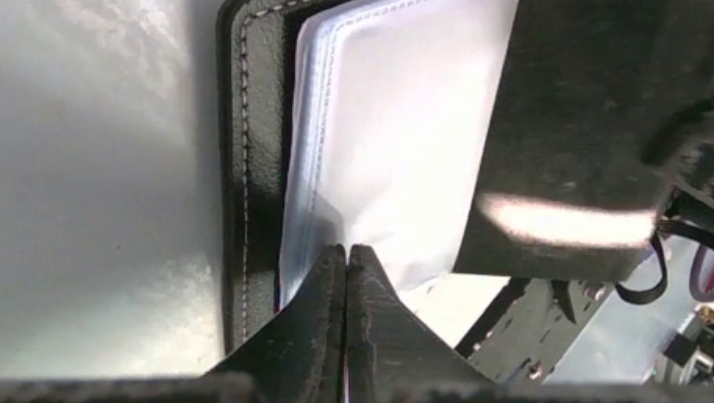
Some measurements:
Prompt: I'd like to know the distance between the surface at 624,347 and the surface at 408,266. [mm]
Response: About 420 mm.

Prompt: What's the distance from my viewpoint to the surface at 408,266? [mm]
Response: Close to 171 mm.

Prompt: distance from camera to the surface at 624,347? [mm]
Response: The surface at 624,347 sits about 530 mm away.

